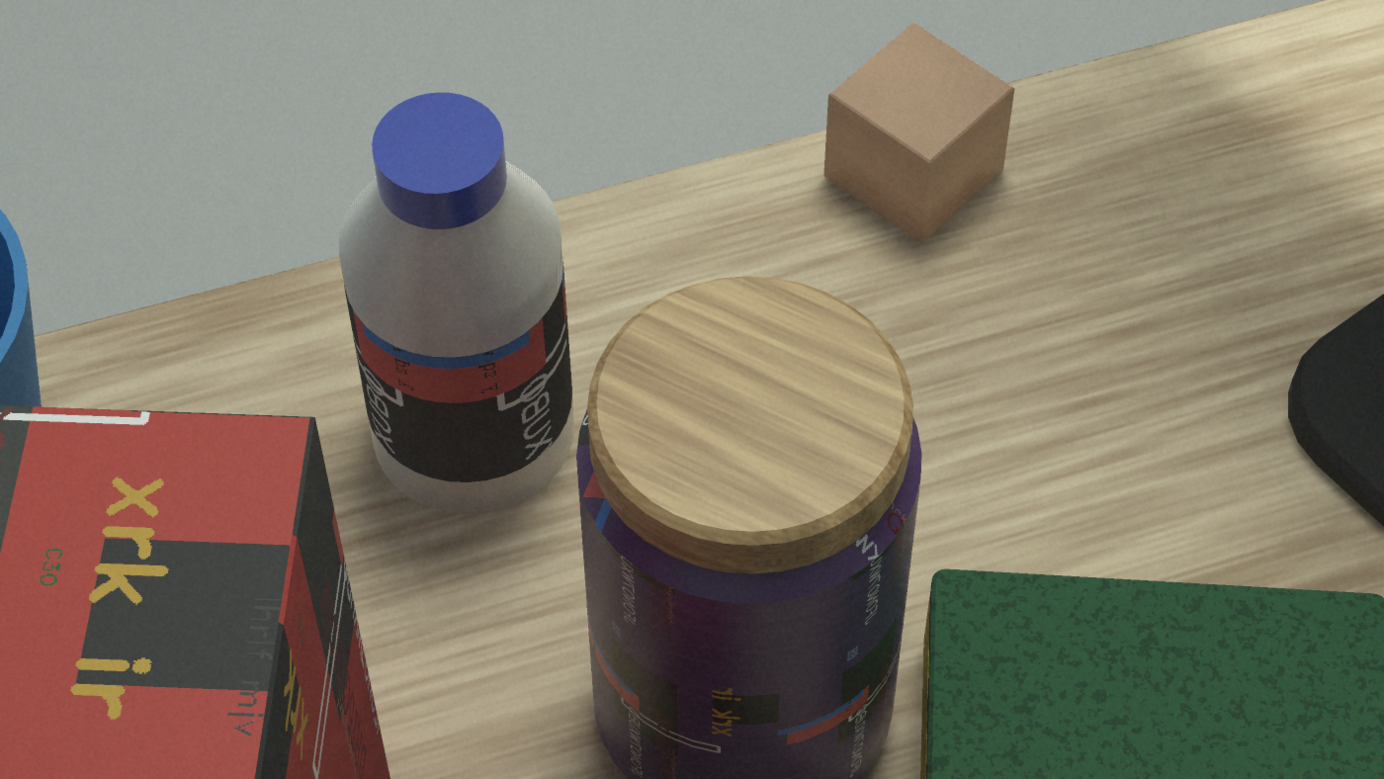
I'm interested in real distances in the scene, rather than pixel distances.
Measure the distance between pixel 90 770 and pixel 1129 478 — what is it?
0.321 m

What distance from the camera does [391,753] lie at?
2.169 ft

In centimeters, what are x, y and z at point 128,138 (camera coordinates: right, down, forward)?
(-34.9, -15.5, 168.6)

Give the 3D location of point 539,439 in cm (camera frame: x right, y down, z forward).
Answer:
(-3.8, 1.3, 68.6)

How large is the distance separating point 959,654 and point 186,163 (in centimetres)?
111.8

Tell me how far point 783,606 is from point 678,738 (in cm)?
6.8

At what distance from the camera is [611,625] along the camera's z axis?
59.5 cm

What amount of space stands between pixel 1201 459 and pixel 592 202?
18.2cm

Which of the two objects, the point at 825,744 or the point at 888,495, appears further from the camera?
the point at 825,744

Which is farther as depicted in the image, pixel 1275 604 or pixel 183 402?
pixel 183 402

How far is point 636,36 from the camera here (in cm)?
173.3

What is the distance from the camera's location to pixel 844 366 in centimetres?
56.6

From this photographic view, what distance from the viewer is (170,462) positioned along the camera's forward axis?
51.0 cm

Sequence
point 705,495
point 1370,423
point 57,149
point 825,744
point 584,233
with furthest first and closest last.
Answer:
point 57,149 > point 584,233 > point 1370,423 > point 825,744 > point 705,495

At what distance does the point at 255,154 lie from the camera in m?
1.678

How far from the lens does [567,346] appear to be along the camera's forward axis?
2.238 feet

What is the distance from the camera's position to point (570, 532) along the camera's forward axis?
69.7cm
